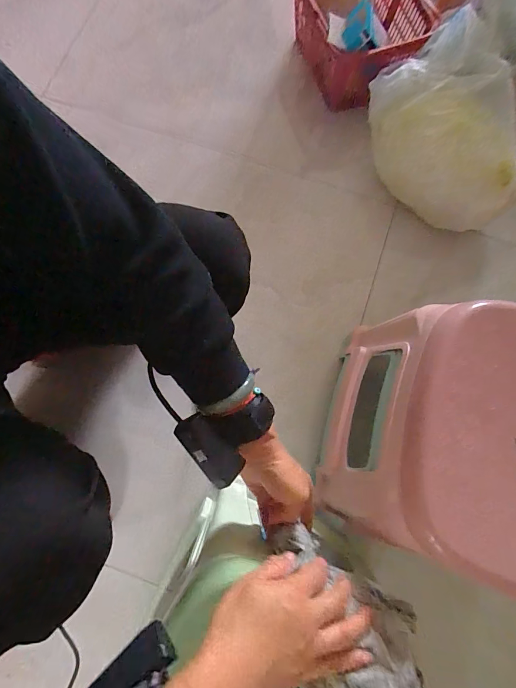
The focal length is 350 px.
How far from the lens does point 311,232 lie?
0.70m

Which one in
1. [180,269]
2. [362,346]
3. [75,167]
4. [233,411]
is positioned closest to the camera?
[75,167]

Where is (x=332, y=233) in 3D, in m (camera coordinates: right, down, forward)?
(0.146, -0.219, 0.699)

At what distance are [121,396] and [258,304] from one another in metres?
0.30

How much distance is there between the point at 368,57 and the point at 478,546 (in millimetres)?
754

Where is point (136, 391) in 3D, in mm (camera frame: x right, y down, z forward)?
(-208, 80, 601)

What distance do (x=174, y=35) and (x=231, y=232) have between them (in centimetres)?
90.1

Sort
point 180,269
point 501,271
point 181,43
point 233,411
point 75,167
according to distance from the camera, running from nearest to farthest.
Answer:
point 75,167 → point 180,269 → point 233,411 → point 501,271 → point 181,43

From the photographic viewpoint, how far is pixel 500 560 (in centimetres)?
30.1

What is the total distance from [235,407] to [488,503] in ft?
0.79

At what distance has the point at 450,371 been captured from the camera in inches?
13.39

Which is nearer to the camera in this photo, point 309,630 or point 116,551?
point 309,630

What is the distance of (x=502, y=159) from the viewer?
0.56 meters

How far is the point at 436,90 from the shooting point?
1.879ft

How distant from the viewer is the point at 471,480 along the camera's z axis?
12.54 inches

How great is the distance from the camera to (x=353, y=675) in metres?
0.30

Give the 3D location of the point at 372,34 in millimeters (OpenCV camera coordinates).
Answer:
(192, -524, 598)

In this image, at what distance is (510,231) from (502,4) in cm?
36.2

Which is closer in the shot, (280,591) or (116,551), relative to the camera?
(280,591)

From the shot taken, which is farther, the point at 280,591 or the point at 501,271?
the point at 501,271

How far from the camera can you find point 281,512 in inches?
14.56

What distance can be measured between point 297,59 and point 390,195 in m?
0.35

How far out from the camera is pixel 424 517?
1.065 ft
